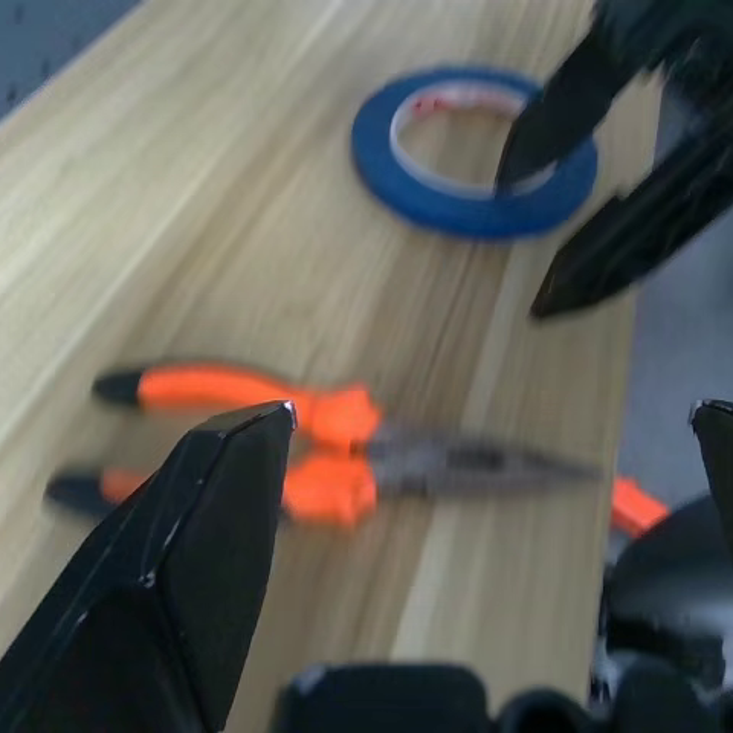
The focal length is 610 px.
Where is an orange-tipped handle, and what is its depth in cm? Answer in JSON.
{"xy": [342, 419], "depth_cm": 18.7}
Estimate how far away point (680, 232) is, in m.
0.169
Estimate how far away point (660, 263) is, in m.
0.172
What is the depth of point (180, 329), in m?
0.214
